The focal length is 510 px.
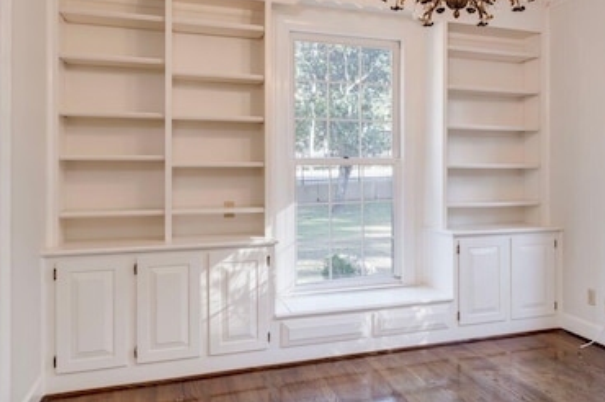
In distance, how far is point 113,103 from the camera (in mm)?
3543

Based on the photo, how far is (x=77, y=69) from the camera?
3483 millimetres

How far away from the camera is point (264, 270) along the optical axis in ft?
11.4

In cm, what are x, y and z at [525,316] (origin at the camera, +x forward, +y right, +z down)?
(394, 181, 93)

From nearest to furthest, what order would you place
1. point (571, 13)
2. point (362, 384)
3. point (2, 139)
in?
point (2, 139)
point (362, 384)
point (571, 13)

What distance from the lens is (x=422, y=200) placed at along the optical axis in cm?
408

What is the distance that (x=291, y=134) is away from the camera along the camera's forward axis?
150 inches

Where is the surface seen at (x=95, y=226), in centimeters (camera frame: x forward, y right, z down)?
(355, -134, 16)

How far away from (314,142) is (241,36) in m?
0.94

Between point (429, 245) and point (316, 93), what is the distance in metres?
1.52

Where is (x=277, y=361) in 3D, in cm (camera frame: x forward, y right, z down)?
(352, -15, 108)

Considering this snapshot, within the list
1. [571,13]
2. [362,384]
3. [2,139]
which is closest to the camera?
[2,139]

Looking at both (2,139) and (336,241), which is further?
(336,241)

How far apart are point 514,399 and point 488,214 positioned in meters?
1.78

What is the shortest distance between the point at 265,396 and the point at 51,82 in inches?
89.4

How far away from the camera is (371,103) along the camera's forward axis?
13.1 ft

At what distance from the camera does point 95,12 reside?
3345 mm

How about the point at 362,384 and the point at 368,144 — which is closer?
the point at 362,384

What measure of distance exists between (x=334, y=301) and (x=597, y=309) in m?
2.01

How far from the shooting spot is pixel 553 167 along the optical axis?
4.04 metres

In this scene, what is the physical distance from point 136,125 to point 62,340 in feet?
4.60

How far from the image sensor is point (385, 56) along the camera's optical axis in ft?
13.1

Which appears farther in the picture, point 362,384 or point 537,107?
point 537,107
